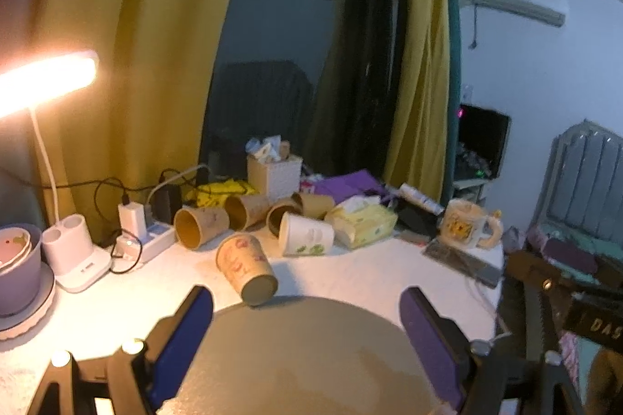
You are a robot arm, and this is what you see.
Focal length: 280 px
(1) If a plate must go to the right of both the white paper cup at pixel (306, 234) and the power strip at pixel (146, 240) in the image, which one must it go beside, the power strip at pixel (146, 240) or the white paper cup at pixel (306, 234)?
Solution: the white paper cup
(2) Starting at the white paper cup at pixel (306, 234) and applying the offset to the power strip at pixel (146, 240) twice, on which side of the power strip at pixel (146, 240) do you land, right or left?
Solution: left
